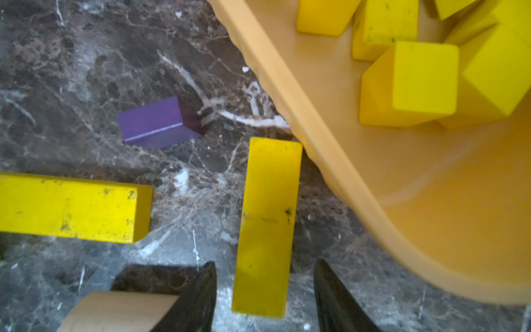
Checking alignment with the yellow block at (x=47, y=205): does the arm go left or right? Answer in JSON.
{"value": "left"}
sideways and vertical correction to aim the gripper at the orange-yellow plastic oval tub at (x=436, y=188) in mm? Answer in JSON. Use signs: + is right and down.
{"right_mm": 100, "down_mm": -27}
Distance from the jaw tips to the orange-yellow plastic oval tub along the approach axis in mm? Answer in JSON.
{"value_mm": 29}
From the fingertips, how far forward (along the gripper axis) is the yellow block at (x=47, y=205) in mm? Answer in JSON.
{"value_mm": 19}
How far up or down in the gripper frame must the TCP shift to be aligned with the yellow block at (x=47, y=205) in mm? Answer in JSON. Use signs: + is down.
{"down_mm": -23}
